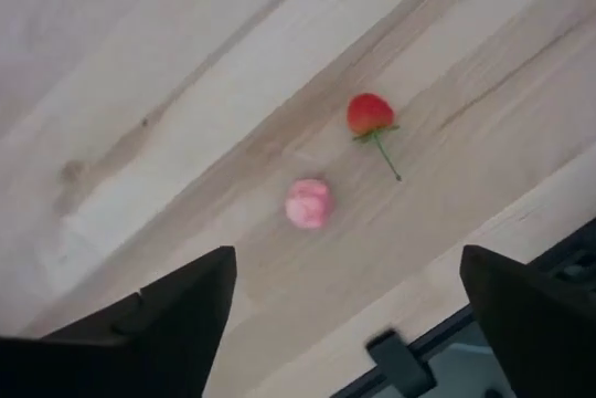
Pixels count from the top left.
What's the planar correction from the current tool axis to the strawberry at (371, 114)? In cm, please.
Right 1.8 cm; up 3.3 cm

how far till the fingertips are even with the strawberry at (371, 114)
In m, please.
0.106 m

